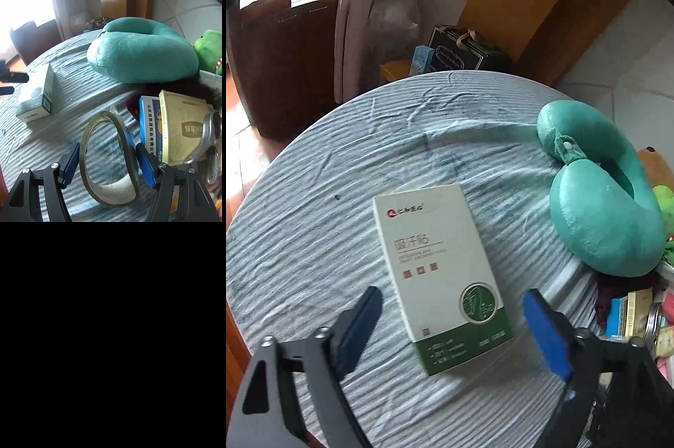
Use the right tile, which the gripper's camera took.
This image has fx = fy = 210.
**What is the distance between the camera and the white box at column 440, row 273? (Unit: inches) Format: JSON**
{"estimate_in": 5.8}

**Guess how far pixel column 466, row 412 is from the lens. (Unit: inches) Format: JSON**
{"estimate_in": 5.5}

**Which would the camera see as farther away: pixel column 607, row 282 or the striped cloth at column 312, row 241? Format: JSON**
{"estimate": "pixel column 607, row 282"}

**Let me know the depth of the teal neck pillow at column 604, row 214. (Unit: inches) Format: JSON**
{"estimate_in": 6.7}

**Where along the depth axis is pixel column 372, row 298, counting from the camera? (Unit: inches) Format: JSON**
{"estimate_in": 3.7}

**Quick one: pixel column 347, row 127 nearer the lens than pixel column 314, row 299? Format: JSON**
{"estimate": false}

**Tell me the distance from the viewpoint to pixel column 526, row 278. (Unit: inches) Format: JSON**
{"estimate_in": 8.3}

**In this picture, how far from the camera is pixel column 558, row 325? (Unit: inches) Format: JSON**
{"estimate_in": 3.0}

